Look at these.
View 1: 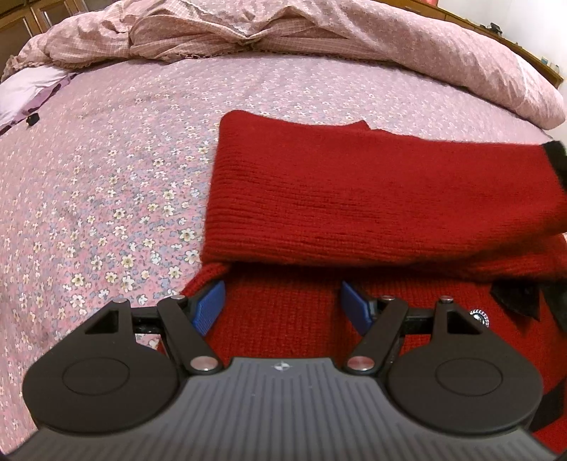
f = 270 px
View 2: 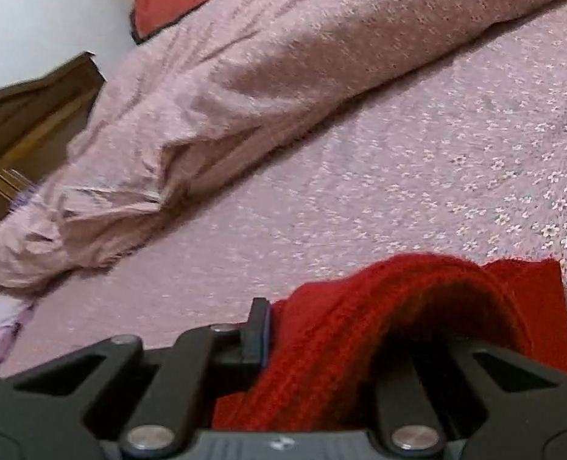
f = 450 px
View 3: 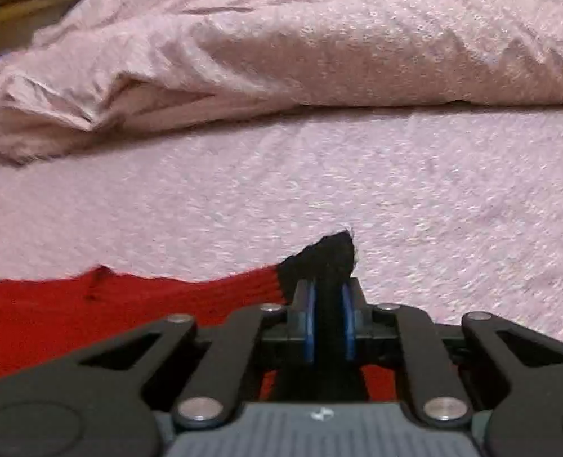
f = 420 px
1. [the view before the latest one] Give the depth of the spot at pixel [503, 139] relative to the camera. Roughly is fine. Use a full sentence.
The spot at pixel [503, 139] lies at roughly 0.37 metres from the camera.
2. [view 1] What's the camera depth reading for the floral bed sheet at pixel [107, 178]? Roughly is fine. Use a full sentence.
The estimated depth of the floral bed sheet at pixel [107, 178] from the camera is 0.22 metres.
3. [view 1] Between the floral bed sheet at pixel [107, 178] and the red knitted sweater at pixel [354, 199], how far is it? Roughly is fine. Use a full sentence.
The Euclidean distance from the red knitted sweater at pixel [354, 199] to the floral bed sheet at pixel [107, 178] measures 0.24 metres.
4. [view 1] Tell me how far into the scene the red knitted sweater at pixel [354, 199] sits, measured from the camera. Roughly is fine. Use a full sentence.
From the lens, the red knitted sweater at pixel [354, 199] is about 0.18 metres away.
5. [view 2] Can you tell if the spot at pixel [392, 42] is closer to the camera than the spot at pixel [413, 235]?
no
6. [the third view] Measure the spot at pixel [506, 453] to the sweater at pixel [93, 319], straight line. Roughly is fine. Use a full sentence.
The spot at pixel [506, 453] and the sweater at pixel [93, 319] are 0.32 metres apart.
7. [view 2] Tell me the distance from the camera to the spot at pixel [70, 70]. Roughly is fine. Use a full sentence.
From the look of it, the spot at pixel [70, 70] is 1.96 metres from the camera.
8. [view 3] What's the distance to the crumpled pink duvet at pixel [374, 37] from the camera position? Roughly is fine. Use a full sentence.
The distance between the camera and the crumpled pink duvet at pixel [374, 37] comes out to 0.52 metres.
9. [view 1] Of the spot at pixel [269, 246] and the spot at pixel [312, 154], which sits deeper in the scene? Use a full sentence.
Depth comparison of the spot at pixel [269, 246] and the spot at pixel [312, 154]: the farther is the spot at pixel [312, 154].
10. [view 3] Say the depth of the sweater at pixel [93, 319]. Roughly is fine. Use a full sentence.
Relative to the camera, the sweater at pixel [93, 319] sits at a depth of 0.31 metres.
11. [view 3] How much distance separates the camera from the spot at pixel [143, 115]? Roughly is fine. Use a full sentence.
The spot at pixel [143, 115] lies at roughly 0.62 metres from the camera.
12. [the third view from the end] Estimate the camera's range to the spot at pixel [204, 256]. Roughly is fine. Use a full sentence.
The depth at the spot at pixel [204, 256] is 0.16 metres.
